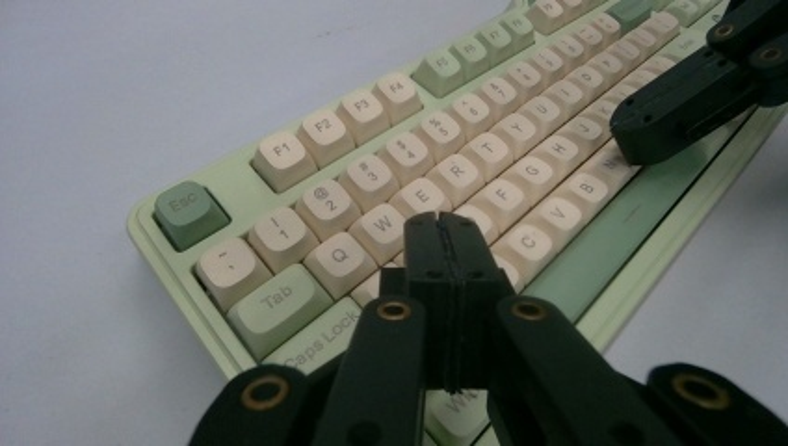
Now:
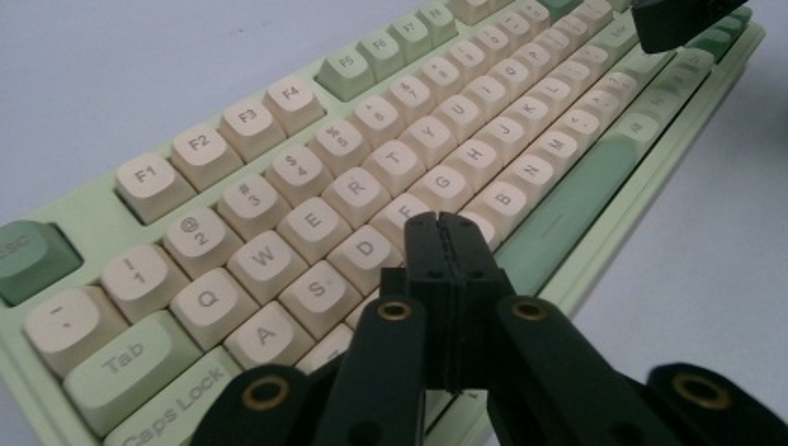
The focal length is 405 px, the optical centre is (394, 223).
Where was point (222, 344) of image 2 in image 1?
[349, 295]
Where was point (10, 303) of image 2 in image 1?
[177, 249]
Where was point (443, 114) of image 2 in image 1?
[528, 112]
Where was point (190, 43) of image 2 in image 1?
[284, 43]
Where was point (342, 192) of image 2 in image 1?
[446, 174]
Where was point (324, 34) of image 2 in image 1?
[403, 39]
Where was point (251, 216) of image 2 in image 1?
[371, 189]
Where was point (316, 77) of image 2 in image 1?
[413, 75]
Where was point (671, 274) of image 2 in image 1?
[737, 268]
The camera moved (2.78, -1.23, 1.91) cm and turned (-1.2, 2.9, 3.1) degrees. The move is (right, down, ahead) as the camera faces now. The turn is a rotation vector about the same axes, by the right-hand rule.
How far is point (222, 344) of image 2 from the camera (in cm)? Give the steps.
Same point in image 1: (349, 295)
Lens distortion: small
With the camera's turn undone = (349, 295) rotated by (1.2, -2.9, -3.1) degrees = (332, 290)
Disparity in x = 332 - 222 = 110 px
Pixels from centre = 332 - 394 = -62 px
Depth = (focal length · move right - pixels from centre · move ahead) / disparity = (405 · 2.78 - (-62) · 1.91) / 110 = (1125.9 - (-118.42)) / 110 = 1244.32 / 110 = 11.3 cm
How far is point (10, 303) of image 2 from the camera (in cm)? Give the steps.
Same point in image 1: (177, 249)
Lens distortion: small
With the camera's turn undone = (177, 249) rotated by (1.2, -2.9, -3.1) degrees = (152, 254)
Disparity in x = 152 - 10 = 142 px
Pixels from centre = 152 - 394 = -242 px
Depth = (focal length · move right - pixels from centre · move ahead) / disparity = (405 · 2.78 - (-242) · 1.91) / 142 = (1125.9 - (-462.22)) / 142 = 1588.12 / 142 = 11.2 cm
